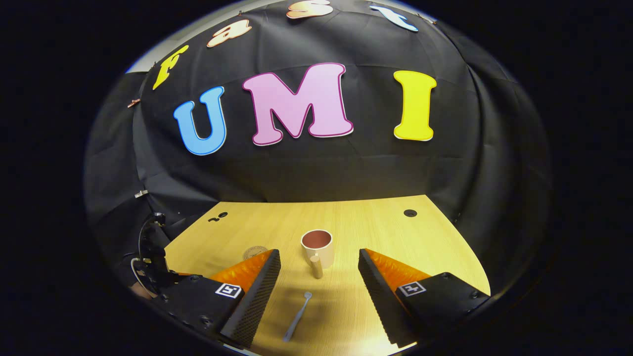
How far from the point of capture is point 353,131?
481mm

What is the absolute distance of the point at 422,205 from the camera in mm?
514

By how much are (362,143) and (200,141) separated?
2.041 ft

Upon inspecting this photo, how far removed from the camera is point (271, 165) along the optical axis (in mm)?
567

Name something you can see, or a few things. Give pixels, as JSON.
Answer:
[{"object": "cup", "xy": [317, 247]}]

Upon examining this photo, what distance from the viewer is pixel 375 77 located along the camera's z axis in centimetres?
37.5

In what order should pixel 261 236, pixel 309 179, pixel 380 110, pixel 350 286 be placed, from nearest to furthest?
pixel 350 286 < pixel 380 110 < pixel 261 236 < pixel 309 179

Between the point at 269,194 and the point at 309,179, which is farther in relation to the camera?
the point at 269,194

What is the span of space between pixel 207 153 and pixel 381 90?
68.8cm

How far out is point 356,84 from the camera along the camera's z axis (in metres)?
0.398

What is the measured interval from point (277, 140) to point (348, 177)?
296 millimetres

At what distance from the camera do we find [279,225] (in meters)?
0.549

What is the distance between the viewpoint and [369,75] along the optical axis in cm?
37.5

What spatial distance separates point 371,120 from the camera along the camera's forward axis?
1.500ft

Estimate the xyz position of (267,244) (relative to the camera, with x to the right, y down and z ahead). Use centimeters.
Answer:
(-15.3, 22.1, 44.9)

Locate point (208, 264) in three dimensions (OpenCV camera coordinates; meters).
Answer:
(-0.336, 0.292, 0.346)

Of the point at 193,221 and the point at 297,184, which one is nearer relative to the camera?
the point at 297,184

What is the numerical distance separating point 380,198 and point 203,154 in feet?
2.520
